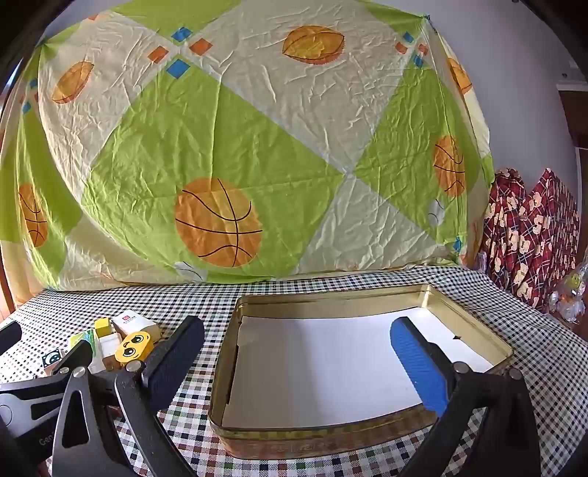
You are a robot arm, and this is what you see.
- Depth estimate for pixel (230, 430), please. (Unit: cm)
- 10.2 cm, roughly.
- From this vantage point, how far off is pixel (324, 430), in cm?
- Depth: 10.6 cm.
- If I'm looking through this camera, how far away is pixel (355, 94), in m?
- Estimated at 0.360 m.
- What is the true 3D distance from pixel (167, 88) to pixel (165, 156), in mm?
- 136 mm
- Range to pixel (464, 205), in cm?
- Approximately 46.8 cm.
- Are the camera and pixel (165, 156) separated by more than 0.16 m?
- Yes.
